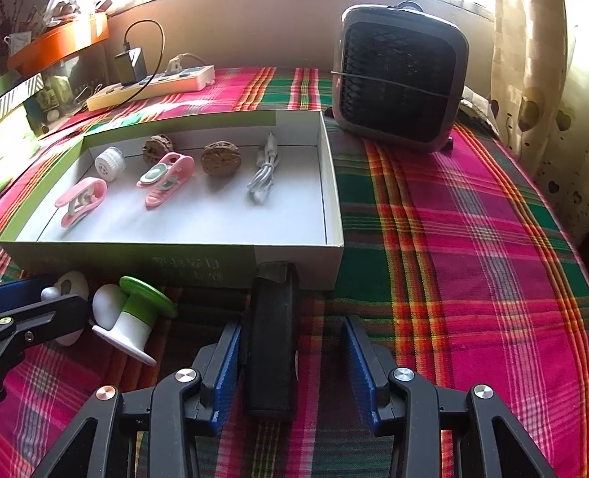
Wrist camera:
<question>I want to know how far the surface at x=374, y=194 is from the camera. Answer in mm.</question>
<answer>194 millimeters from the camera.</answer>
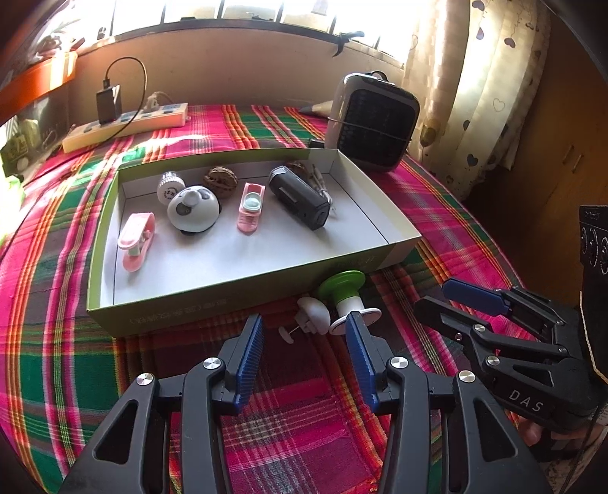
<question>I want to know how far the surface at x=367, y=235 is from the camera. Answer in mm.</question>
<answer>217 millimeters from the camera.</answer>
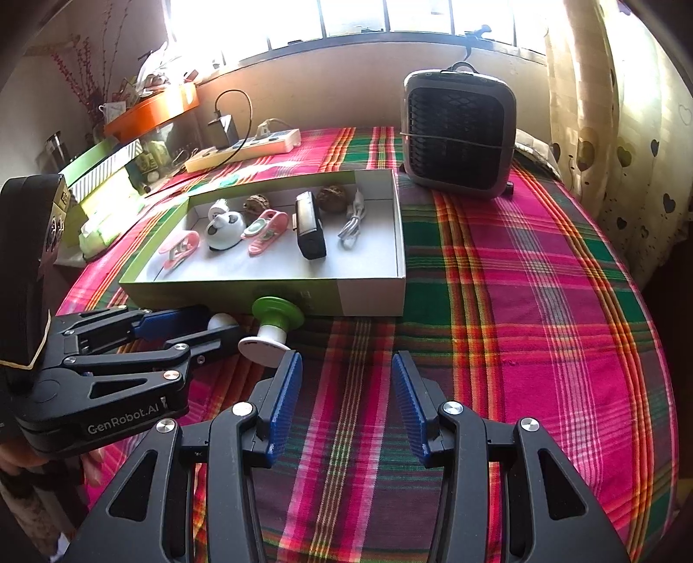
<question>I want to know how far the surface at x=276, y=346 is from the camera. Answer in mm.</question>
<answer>133 millimeters from the camera.</answer>
